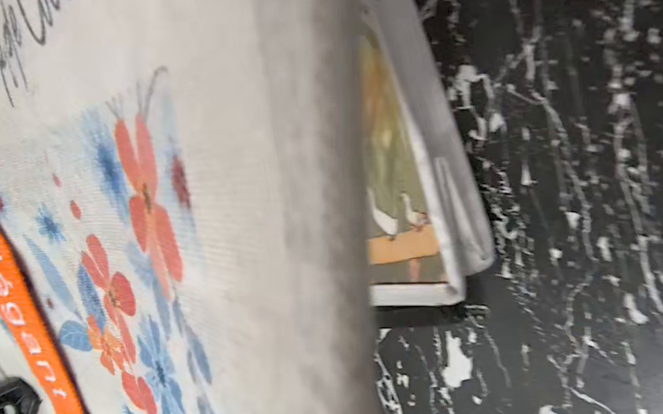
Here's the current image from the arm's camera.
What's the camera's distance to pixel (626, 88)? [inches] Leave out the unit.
10.2
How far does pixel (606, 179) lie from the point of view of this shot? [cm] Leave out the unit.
27.4
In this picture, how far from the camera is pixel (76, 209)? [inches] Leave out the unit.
7.2
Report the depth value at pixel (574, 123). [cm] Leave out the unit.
28.2
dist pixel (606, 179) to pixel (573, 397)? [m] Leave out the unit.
0.119
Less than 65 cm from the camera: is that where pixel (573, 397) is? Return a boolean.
True
